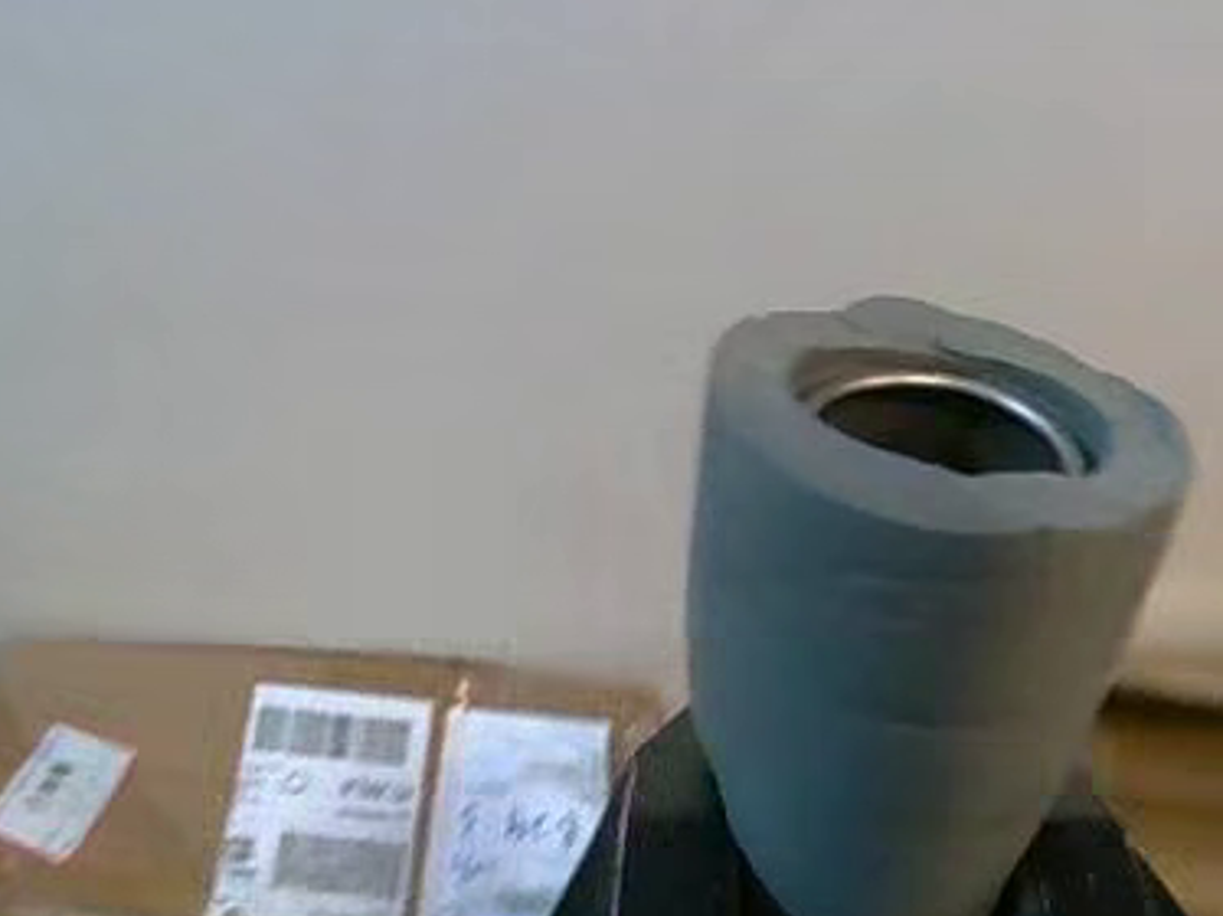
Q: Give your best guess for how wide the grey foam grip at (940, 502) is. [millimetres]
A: 23 millimetres
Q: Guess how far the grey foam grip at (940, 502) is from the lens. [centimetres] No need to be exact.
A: 6 centimetres
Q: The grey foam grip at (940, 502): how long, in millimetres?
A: 36 millimetres
